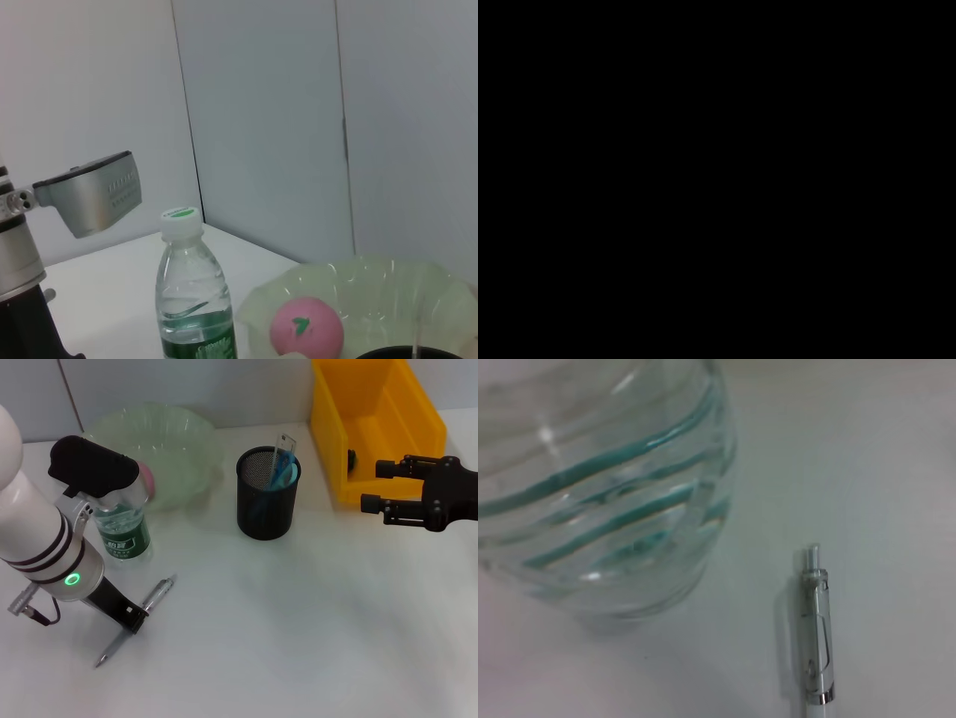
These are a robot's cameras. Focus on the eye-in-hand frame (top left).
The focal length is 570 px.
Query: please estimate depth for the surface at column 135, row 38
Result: about 88.5 cm
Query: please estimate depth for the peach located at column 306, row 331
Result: about 49.7 cm
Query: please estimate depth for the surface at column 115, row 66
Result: about 87.7 cm
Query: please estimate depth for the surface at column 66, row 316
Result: about 69.8 cm
